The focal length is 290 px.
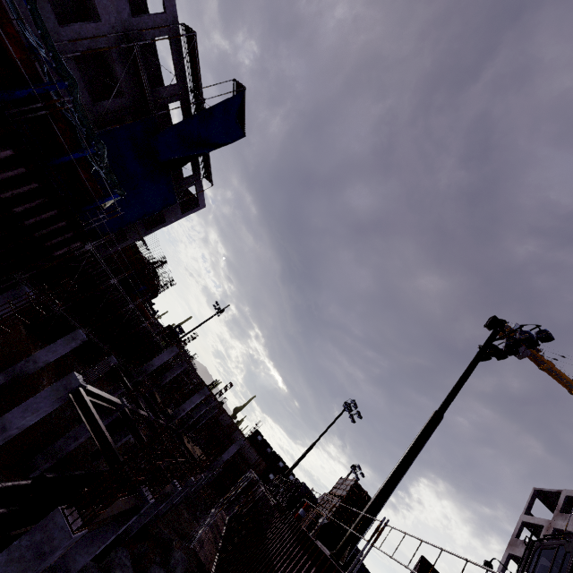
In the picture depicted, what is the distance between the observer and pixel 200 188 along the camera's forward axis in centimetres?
2970

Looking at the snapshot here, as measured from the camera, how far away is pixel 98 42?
16656mm

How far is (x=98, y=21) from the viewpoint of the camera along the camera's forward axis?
52.9 feet

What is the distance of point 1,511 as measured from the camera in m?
8.12

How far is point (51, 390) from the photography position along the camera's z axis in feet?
34.9

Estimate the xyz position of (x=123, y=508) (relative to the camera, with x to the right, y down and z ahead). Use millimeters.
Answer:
(-4467, 6082, 7832)

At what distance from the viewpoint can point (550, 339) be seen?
11234mm

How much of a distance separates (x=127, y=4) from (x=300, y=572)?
26681 mm

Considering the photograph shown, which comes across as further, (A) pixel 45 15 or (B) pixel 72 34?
(B) pixel 72 34

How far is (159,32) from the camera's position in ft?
60.1

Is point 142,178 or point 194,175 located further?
point 194,175

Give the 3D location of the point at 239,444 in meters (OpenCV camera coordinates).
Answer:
(-4.57, 15.37, 27.88)

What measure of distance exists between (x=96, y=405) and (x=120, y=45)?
23.2m

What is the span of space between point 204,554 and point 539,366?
61076 millimetres

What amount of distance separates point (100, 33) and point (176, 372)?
27.6 m

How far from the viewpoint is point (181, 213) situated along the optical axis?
99.5 ft

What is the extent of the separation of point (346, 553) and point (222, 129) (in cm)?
2717

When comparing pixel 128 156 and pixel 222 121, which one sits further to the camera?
pixel 222 121

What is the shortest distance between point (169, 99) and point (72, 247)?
17.2 m

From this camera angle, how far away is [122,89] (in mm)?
19203

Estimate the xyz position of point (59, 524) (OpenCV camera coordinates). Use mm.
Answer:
(-4103, 4298, 5180)

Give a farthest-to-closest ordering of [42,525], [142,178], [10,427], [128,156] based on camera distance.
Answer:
[142,178], [128,156], [10,427], [42,525]

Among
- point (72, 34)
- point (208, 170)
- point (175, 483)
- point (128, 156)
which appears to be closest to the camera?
point (175, 483)
